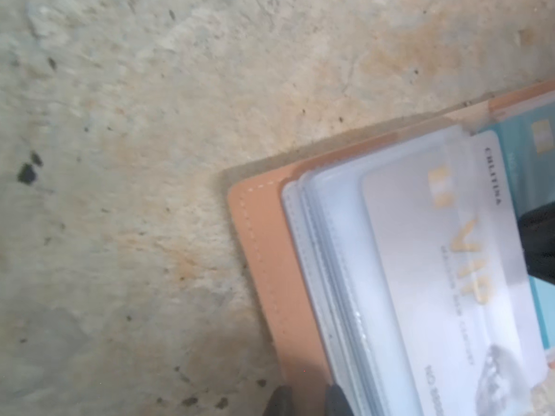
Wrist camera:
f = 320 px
<question>i need the depth for the spot at (x=288, y=234)
Use a full sentence.</question>
<answer>The spot at (x=288, y=234) sits 9 centimetres from the camera.</answer>
<question>i need the depth for the spot at (x=432, y=111)
Use a full sentence.</question>
<answer>The spot at (x=432, y=111) sits 11 centimetres from the camera.</answer>
<question>i need the depth for the spot at (x=128, y=371)
Use a full sentence.</question>
<answer>The spot at (x=128, y=371) sits 8 centimetres from the camera.</answer>
<question>i need the depth for the spot at (x=425, y=6)
Use a full sentence.</question>
<answer>The spot at (x=425, y=6) sits 11 centimetres from the camera.</answer>
<question>i need the depth for the spot at (x=384, y=397)
Use a full sentence.</question>
<answer>The spot at (x=384, y=397) sits 9 centimetres from the camera.</answer>
<question>i need the depth for the spot at (x=312, y=12)
Use a full sentence.</question>
<answer>The spot at (x=312, y=12) sits 10 centimetres from the camera.</answer>
